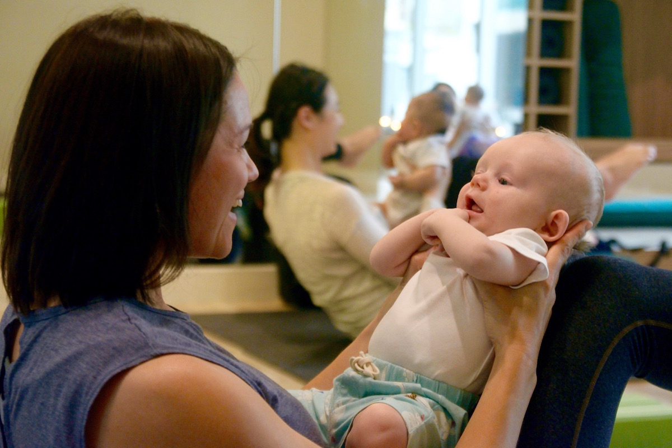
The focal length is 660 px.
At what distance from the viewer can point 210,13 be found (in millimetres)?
1942

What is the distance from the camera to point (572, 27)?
550 centimetres

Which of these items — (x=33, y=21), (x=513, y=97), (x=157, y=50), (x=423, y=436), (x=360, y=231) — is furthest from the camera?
(x=513, y=97)

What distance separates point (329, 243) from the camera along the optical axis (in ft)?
8.29

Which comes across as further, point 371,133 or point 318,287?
point 371,133

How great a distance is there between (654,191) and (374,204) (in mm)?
3217

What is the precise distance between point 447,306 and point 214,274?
2.58 meters

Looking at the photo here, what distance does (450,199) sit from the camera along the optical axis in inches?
84.5

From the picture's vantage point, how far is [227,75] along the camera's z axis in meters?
0.78

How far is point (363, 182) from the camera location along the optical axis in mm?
3812

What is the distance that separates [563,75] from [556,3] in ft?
2.00

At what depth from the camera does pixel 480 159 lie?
3.67ft

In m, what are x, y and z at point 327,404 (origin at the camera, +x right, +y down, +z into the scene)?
(-0.01, 0.28, 1.04)

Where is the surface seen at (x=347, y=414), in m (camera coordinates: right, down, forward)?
(0.02, 0.28, 0.96)

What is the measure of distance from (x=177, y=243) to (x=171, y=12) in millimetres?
1423

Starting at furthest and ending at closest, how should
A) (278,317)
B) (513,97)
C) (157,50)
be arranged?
(513,97)
(278,317)
(157,50)

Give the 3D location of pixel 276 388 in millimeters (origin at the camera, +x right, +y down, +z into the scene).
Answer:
(-79, 219, 878)

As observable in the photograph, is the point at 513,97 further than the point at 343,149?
Yes

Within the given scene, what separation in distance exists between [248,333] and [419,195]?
109 centimetres

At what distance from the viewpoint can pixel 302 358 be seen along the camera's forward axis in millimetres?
2773

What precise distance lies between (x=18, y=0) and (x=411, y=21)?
8.84 ft

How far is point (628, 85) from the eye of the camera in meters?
6.19
